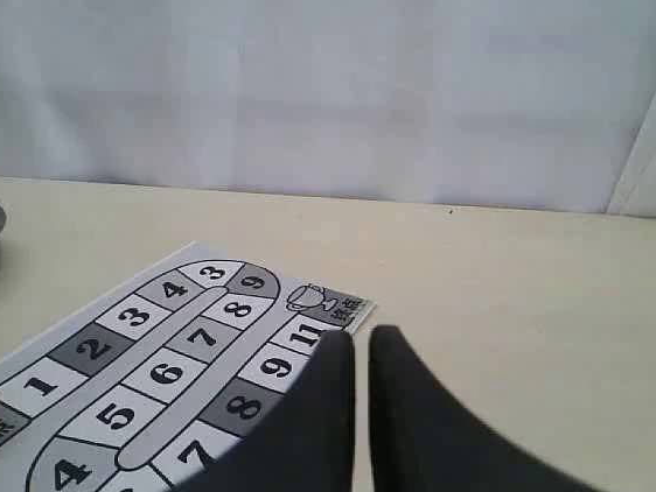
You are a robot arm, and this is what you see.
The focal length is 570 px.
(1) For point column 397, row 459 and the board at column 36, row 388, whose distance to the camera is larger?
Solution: The board at column 36, row 388.
